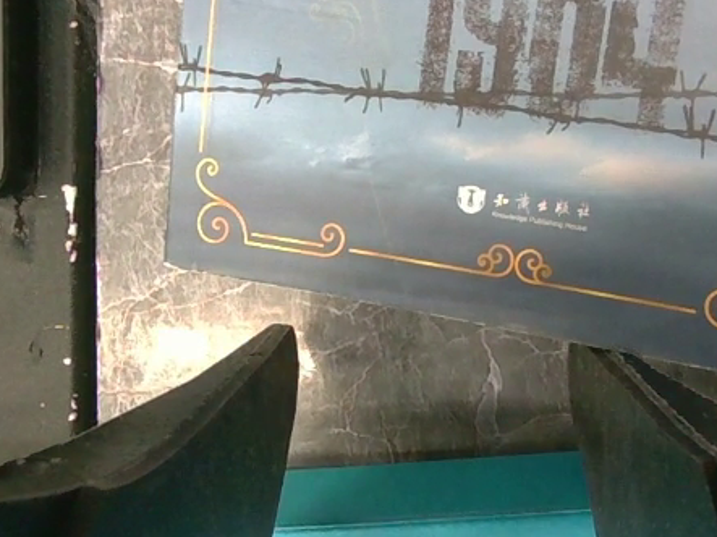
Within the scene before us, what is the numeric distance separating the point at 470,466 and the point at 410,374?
0.080ft

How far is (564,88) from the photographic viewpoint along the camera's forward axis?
12.3cm

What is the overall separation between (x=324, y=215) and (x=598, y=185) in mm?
53

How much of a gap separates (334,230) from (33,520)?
9.1 centimetres

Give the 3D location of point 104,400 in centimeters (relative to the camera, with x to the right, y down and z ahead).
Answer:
(-6.1, 3.2, 17.9)

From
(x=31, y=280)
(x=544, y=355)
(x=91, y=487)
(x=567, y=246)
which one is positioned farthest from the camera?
(x=31, y=280)

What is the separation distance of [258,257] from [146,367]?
5.0cm

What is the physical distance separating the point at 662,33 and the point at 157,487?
0.106 metres

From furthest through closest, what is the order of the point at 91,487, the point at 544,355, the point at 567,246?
the point at 544,355 → the point at 567,246 → the point at 91,487

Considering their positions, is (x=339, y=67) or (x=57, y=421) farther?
(x=57, y=421)

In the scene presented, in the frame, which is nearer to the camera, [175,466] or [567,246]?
[175,466]

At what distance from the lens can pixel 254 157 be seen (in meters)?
0.143

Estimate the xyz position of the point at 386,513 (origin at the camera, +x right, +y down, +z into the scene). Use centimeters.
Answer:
(0.6, 5.0, 14.4)

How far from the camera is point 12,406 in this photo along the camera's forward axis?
0.602 ft

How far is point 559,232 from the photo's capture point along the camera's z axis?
0.126m

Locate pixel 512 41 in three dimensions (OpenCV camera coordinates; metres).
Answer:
(0.028, -0.042, 0.126)

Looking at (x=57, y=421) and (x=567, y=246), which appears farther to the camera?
(x=57, y=421)

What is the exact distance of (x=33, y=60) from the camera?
0.168 metres

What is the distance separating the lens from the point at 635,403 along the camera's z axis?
97 millimetres

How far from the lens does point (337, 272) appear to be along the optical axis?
0.142m

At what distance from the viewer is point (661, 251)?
0.120 m

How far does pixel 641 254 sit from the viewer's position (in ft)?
0.397

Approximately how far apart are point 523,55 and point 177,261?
0.268 ft
